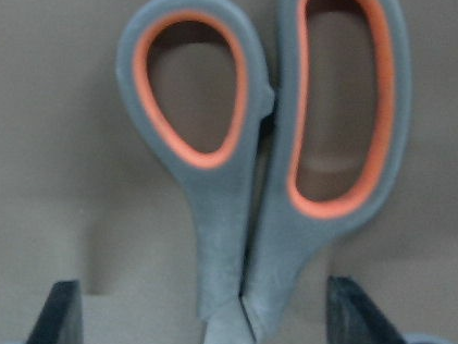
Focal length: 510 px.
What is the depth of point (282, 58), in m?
0.140
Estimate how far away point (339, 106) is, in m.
0.144
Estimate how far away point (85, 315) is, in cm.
16.0
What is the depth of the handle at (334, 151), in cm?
14.5
